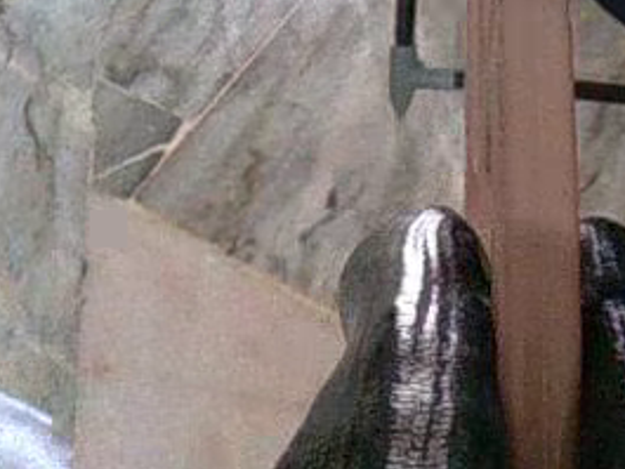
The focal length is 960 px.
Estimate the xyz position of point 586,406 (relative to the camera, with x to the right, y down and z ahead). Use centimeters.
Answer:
(2.0, 1.2, 6.7)

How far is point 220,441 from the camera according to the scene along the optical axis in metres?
0.71

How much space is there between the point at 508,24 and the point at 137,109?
807mm

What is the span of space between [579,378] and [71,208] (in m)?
0.78

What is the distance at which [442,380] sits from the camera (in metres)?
0.07

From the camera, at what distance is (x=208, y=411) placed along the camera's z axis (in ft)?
2.36

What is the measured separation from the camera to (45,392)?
73.6cm

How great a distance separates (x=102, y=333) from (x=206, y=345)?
80mm

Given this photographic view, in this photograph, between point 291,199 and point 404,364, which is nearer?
point 404,364

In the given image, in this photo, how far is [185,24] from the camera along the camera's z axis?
904mm

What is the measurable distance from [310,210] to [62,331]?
0.21 meters

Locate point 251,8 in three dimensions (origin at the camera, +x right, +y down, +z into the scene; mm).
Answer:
(-55, -211, 910)

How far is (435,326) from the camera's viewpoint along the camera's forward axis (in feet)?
0.23

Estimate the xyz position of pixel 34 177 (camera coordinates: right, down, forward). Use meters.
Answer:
(-0.228, -0.047, 0.831)

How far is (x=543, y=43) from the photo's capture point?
7.5 centimetres

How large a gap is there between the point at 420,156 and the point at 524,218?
29.56 inches

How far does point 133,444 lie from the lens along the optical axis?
0.71m

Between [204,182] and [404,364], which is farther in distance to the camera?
[204,182]

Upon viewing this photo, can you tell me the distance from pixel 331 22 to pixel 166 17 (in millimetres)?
152

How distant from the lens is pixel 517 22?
75 mm
